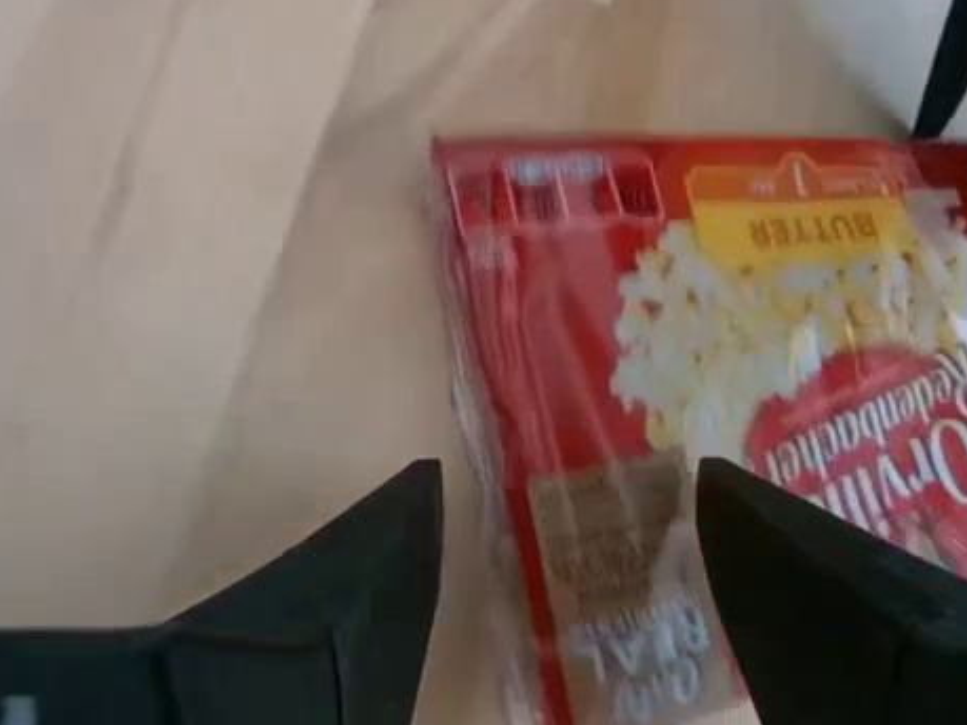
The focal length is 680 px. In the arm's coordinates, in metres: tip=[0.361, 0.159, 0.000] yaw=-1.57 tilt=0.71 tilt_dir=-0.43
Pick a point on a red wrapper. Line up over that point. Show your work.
Red wrapper: pixel (774, 302)
Going straight down, the gripper lands at: (582, 483)
Offset right in the picture: about 0.041 m
Offset up in the picture: about 0.036 m
Picture right, in the arm's axes = (cos(yaw), sin(yaw)) = (cos(-1.57), sin(-1.57)) = (0.001, -1.000)
Picture up, in the arm's axes = (-sin(yaw), cos(yaw)) = (1.000, 0.001)
Move = offset right * picture right + offset up * picture up = 0.041 * (0.001, -1.000) + 0.036 * (1.000, 0.001) = (0.036, -0.041) m
New position = tip + move = (0.361, 0.159) + (0.036, -0.041) = (0.397, 0.118) m
Distance to move = sqrt(0.036^2 + (-0.041)^2) = 0.055 m
Lined up before the move (within 0.02 m)? 0.055 >= 0.02, so no
